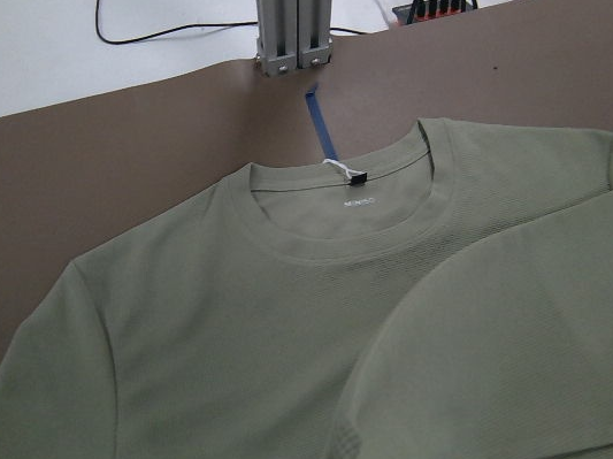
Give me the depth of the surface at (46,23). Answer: Approx. 68.1 centimetres
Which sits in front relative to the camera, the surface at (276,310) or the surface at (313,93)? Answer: The surface at (276,310)
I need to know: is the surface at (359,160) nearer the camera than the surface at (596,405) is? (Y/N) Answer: N
